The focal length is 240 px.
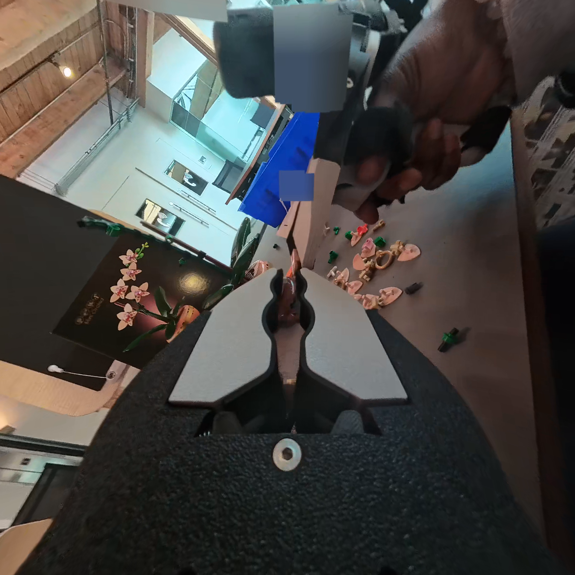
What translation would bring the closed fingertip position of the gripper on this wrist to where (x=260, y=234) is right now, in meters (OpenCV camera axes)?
(-0.081, -0.153, 0.594)

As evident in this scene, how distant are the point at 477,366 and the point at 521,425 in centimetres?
2.9

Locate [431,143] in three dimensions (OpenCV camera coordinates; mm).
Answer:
(87, -87, 145)

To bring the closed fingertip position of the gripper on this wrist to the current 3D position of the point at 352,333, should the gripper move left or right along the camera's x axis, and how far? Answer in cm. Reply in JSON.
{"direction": "right", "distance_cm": 2.3}

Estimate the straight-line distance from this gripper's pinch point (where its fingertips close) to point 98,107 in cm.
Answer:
626.2

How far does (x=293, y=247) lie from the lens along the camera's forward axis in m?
0.150

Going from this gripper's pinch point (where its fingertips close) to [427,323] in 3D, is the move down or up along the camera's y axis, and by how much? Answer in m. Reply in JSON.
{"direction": "down", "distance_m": 0.033}

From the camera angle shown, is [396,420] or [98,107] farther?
[98,107]

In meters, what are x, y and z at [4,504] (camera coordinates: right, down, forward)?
(-3.805, 2.926, 3.249)

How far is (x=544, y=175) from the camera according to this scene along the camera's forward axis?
53.0cm

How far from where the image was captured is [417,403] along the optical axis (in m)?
0.062

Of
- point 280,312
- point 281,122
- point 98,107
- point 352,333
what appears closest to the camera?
point 352,333

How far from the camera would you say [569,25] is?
119 mm

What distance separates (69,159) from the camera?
3.916 m

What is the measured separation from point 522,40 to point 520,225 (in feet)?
0.309

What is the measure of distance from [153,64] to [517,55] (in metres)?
6.521

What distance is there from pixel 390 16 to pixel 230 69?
10.9 cm

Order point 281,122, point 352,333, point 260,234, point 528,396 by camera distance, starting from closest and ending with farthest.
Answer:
point 352,333 → point 528,396 → point 260,234 → point 281,122

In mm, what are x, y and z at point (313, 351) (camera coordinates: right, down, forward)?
(8, 21, 78)

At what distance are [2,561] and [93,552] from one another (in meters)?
2.239

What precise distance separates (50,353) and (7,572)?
6.102 feet

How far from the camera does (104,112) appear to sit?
14.390 feet

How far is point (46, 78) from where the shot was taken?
325.6 cm

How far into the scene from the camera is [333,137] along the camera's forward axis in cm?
11.9

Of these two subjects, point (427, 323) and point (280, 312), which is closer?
point (427, 323)

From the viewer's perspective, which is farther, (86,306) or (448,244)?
(86,306)

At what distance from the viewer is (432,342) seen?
0.499 ft
